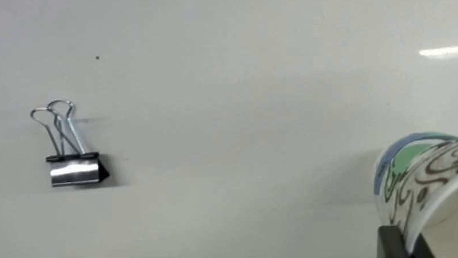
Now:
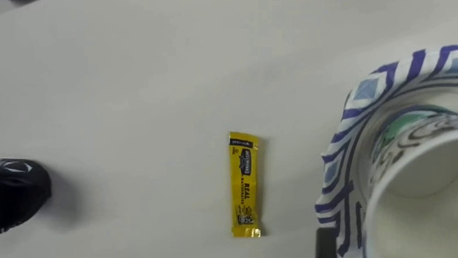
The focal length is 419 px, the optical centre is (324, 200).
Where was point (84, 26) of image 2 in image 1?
[147, 218]
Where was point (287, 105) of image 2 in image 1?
out of view
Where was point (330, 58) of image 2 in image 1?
out of view
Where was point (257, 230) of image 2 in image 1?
out of view
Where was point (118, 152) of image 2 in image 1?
out of view
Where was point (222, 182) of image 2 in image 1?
out of view
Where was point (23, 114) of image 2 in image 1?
out of view
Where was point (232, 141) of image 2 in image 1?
out of view
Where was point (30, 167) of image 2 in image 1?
out of view
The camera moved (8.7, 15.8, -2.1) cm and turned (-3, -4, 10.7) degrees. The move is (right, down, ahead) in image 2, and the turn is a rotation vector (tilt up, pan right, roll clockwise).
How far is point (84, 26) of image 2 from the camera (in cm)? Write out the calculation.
In image 1: (147, 218)
Lens distortion: small
With the camera's turn undone = (147, 218) rotated by (3, 4, -10.7) degrees = (185, 225)
Shift in y = 225 - 26 = 199 px
Pixels from centre = 225 - 200 = 25 px
Depth = (focal length × move down - pixels from centre × move ahead) / shift = (419 × 15.8 - 25 × (-2.1)) / 199 = (6620.2 - (-52.5)) / 199 = 6672.7 / 199 = 33.5 cm
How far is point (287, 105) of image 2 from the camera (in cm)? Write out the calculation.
In image 1: out of view, so can't triangulate
Depth ≈ 36.9 cm
